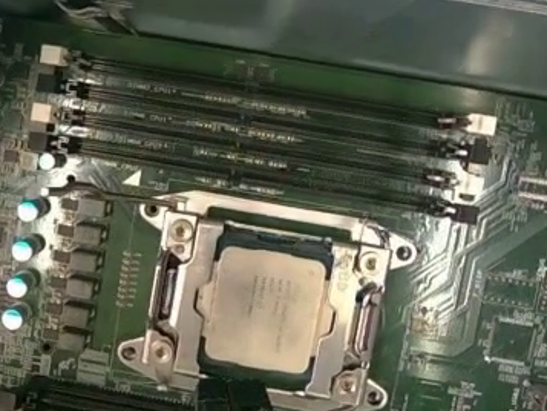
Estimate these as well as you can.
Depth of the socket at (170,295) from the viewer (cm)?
22.6 centimetres
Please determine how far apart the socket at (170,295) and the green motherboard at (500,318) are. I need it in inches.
4.9 inches
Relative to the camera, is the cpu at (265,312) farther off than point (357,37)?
Yep
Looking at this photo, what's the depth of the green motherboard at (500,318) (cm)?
24.1 centimetres
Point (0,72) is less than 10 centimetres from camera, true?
Nope
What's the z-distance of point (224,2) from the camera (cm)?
16.2 centimetres
